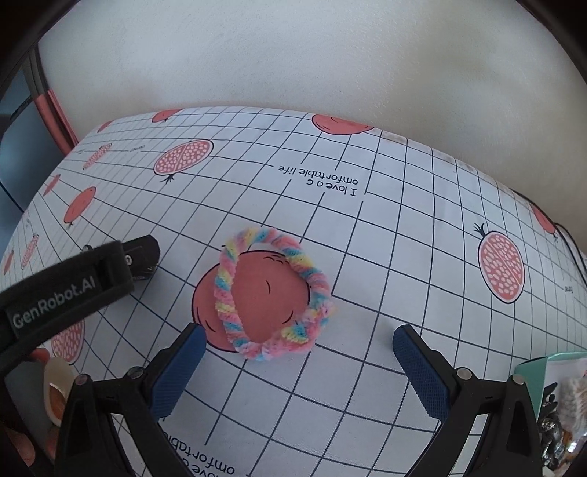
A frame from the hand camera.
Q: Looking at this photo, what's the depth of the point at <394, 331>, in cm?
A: It's 11.4 centimeters away.
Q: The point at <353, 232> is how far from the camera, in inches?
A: The depth is 5.7 inches.
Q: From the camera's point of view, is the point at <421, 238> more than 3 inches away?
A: yes
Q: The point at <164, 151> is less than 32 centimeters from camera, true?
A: yes
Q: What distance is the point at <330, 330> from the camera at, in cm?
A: 11.6 centimeters.
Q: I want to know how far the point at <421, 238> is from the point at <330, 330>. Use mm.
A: roughly 91 millimeters
